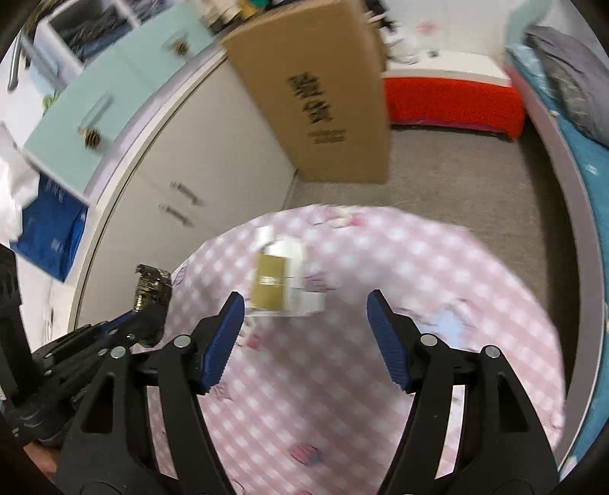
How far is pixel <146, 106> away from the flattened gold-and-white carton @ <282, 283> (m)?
0.689 m
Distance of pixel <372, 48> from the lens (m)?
0.597 m
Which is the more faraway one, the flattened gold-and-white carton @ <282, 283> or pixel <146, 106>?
Pixel <146, 106>
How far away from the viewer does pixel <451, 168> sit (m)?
0.939 m
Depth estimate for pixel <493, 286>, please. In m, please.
0.151 m
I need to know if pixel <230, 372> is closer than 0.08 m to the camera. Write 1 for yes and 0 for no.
0
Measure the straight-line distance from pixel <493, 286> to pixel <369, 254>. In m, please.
0.121 m
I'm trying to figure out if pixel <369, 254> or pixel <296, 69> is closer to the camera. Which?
Pixel <369, 254>
